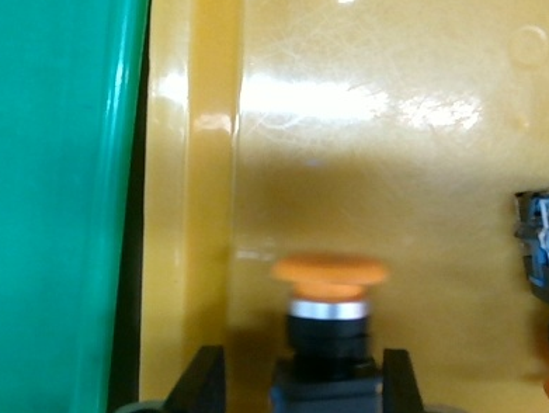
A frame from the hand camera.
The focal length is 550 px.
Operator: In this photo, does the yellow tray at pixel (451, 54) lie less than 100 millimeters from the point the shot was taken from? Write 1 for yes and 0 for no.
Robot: 0
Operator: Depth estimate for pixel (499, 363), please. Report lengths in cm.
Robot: About 20.8 centimeters.
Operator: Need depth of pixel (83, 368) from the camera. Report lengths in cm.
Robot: About 20.2 centimeters.
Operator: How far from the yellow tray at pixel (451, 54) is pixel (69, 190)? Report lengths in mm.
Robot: About 153 millimeters.
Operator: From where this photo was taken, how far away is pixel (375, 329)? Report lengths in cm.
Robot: About 21.0 centimeters.
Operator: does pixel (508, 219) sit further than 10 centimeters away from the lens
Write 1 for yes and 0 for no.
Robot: 1
